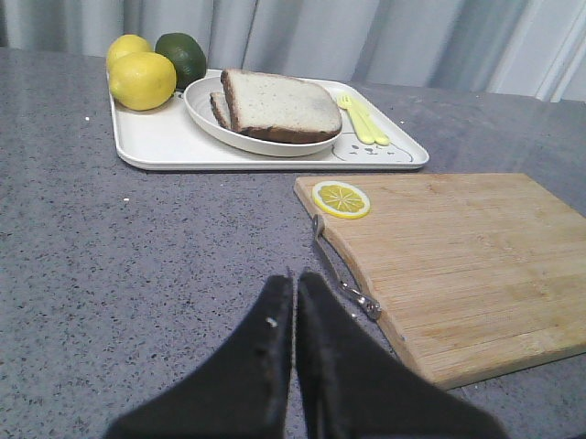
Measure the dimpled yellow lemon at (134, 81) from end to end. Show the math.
True size ≈ 7.3 cm
Edges: (109, 81), (176, 81)
Size in the image = 176 − 109 = 67 px
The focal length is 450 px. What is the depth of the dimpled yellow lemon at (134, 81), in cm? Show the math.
Depth = focal length × true size ÷ size in the image = 450 × 7.3 ÷ 67 = 49.0 cm
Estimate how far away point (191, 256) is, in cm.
35.3
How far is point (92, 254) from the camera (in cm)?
33.3
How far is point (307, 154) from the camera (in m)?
0.51
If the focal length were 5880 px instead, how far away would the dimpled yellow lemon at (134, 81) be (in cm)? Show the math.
Depth = focal length × true size ÷ size in the image = 5880 × 7.3 ÷ 67 = 640.7 cm
